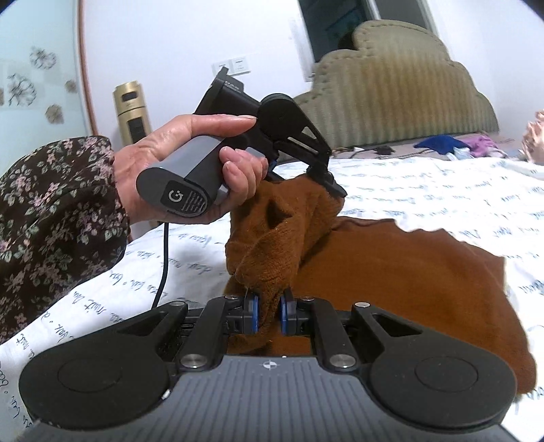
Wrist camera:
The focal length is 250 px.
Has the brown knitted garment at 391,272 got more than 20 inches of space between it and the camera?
No.

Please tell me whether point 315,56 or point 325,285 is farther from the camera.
Point 315,56.

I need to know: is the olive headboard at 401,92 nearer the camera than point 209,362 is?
No.

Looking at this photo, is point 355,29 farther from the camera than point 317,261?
Yes.

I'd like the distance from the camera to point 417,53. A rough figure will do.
43 inches.

